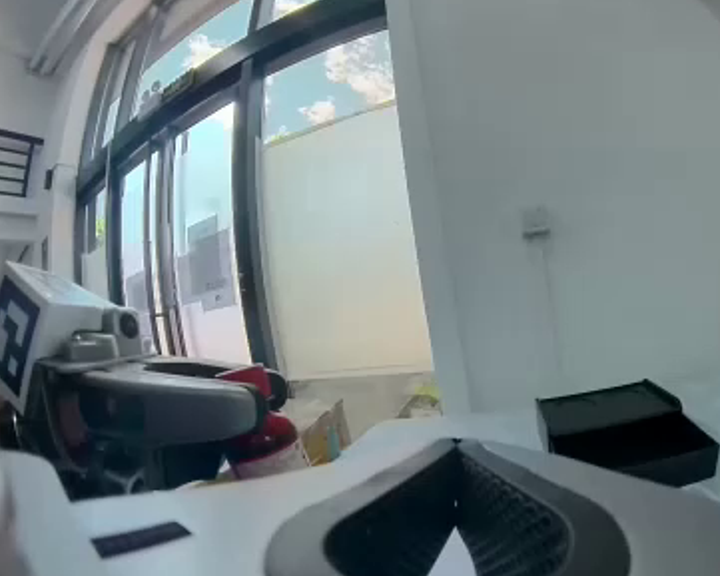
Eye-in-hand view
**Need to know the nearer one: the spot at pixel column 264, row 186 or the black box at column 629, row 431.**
The black box at column 629, row 431

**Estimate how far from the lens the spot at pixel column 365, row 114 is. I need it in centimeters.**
Approximately 136.2 cm

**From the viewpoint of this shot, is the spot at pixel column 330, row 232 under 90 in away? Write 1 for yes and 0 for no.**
1

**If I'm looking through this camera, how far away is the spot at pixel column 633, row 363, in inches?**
Approximately 24.8 in

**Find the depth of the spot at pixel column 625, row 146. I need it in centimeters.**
Approximately 62.9 cm

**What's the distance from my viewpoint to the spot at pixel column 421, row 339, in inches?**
Approximately 48.9 in

